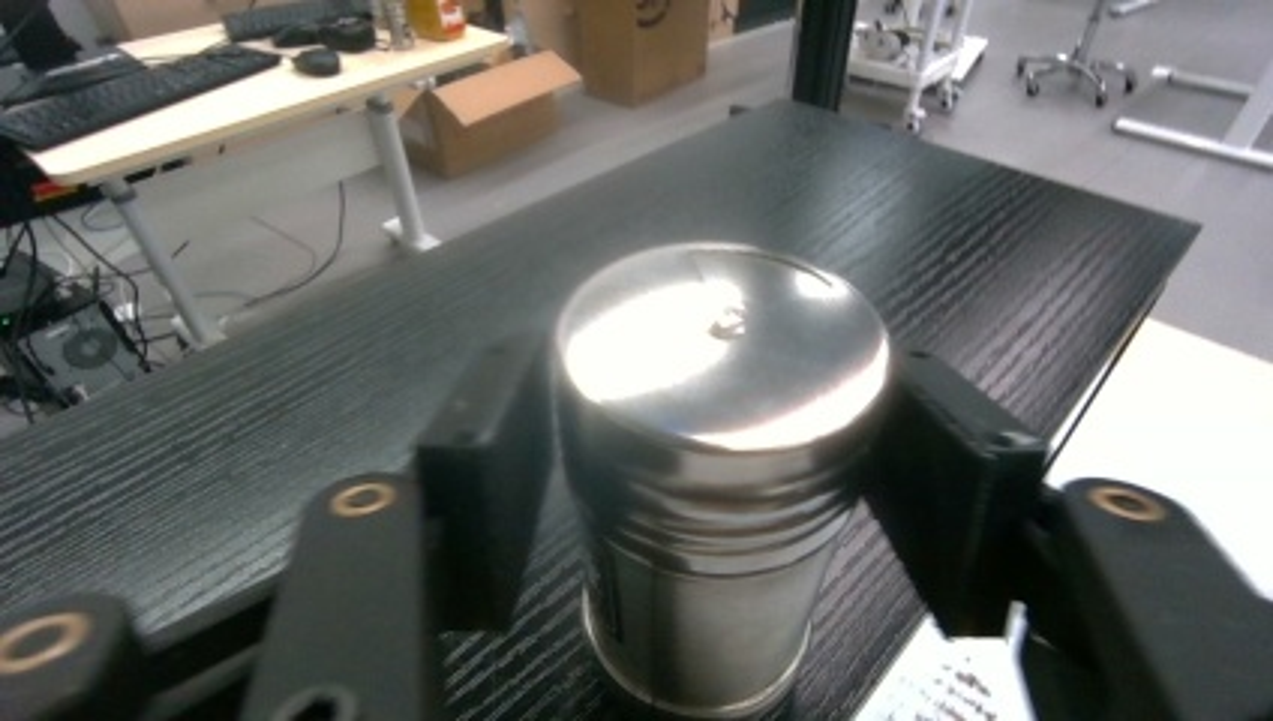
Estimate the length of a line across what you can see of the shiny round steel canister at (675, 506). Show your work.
Actual size ~ 6.3 cm
Opposite edges: (619, 682), (758, 250)
Size in the image = sqrt((758 - 619)**2 + (682 - 250)**2) = 454 px
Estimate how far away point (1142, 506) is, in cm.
6.8
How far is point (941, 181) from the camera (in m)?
0.27
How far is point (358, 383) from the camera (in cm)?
18.6
